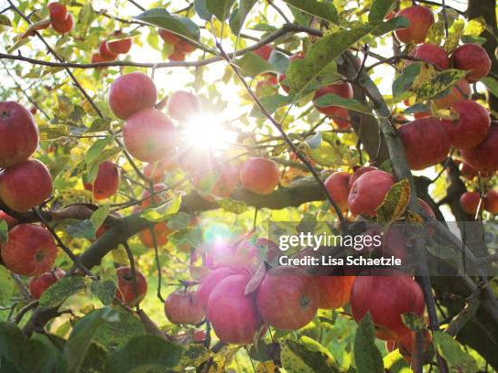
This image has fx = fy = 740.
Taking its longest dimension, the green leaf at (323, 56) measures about 9.8 cm.
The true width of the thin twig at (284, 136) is 0.4 cm.
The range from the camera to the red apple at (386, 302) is 71.5 cm.
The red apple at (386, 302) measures 7.2 cm across.
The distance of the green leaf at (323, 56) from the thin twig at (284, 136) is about 9.8 cm.
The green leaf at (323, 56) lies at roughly 72.7 cm from the camera.
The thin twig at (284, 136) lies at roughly 78.0 cm from the camera.
